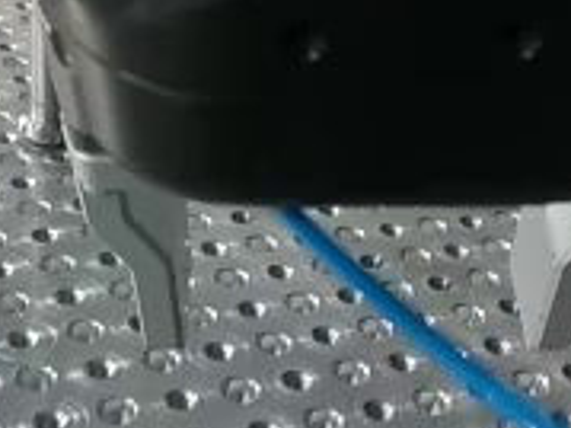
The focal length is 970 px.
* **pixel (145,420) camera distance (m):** 0.202
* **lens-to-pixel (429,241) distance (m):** 0.284
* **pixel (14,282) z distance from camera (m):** 0.236
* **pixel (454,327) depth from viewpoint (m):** 0.248
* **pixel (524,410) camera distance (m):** 0.223
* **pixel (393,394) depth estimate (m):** 0.221
